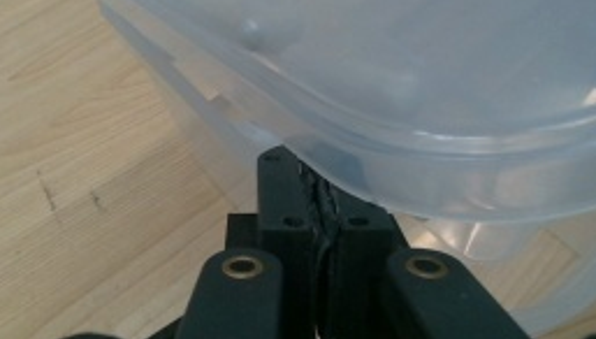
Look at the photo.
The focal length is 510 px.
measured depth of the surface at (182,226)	23.8 cm
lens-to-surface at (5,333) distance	21.8 cm
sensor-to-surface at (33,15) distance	33.1 cm
